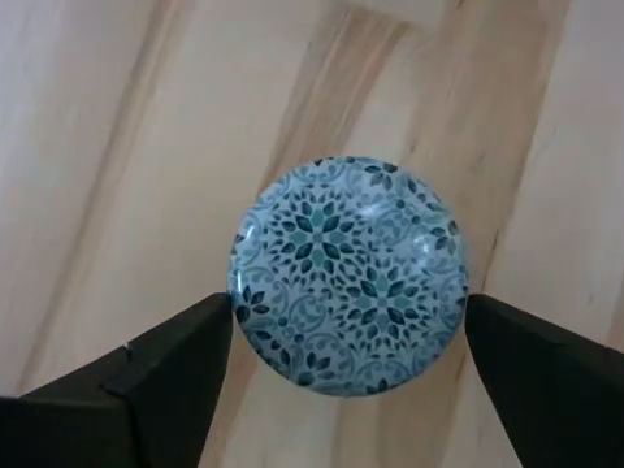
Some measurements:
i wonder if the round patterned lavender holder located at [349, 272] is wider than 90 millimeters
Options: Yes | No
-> No
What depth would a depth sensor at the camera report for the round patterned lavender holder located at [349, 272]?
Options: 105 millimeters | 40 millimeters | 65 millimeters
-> 105 millimeters
